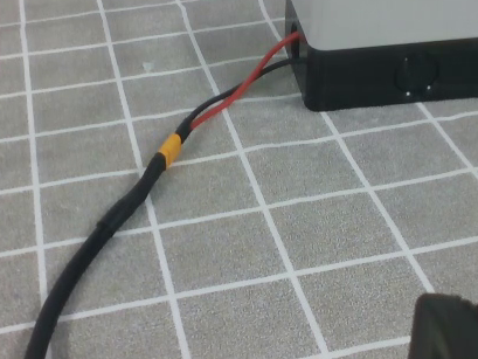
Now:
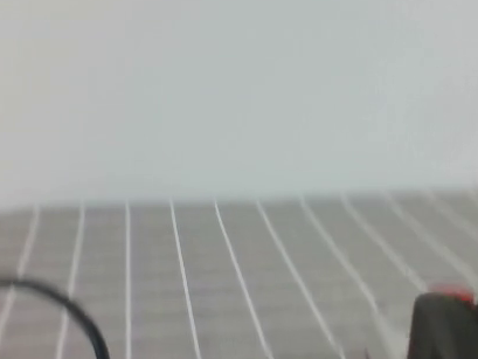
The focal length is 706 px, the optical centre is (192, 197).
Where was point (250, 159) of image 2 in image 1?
out of view
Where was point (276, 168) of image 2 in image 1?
out of view
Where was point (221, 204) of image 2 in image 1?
out of view
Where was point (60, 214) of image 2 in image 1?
out of view
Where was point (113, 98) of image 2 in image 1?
out of view
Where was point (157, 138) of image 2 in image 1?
out of view
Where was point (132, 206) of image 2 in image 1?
out of view
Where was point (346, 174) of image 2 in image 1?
out of view
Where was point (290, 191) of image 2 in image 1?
out of view
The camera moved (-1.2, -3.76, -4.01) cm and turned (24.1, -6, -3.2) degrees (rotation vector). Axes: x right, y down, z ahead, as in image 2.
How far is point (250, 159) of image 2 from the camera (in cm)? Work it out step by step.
Same point in image 1: out of view, so can't triangulate
Depth by eye ≈ 78.9 cm
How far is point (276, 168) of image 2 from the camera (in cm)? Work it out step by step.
Same point in image 1: out of view, so can't triangulate
Depth by eye ≈ 79.5 cm
